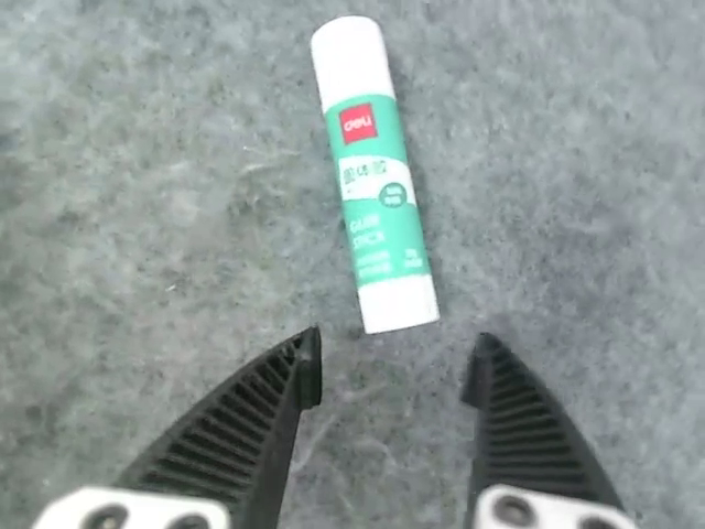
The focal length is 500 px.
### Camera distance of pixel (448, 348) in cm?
About 14.4cm

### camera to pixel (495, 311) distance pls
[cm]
About 14.9cm

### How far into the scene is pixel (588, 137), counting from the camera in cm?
About 16.7cm

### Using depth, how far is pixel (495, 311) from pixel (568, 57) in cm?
About 9.3cm

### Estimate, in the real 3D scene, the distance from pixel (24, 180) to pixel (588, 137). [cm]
About 16.9cm

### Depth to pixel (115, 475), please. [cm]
About 12.1cm

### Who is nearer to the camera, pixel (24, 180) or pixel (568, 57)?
Pixel (24, 180)

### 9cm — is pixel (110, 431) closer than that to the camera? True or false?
False

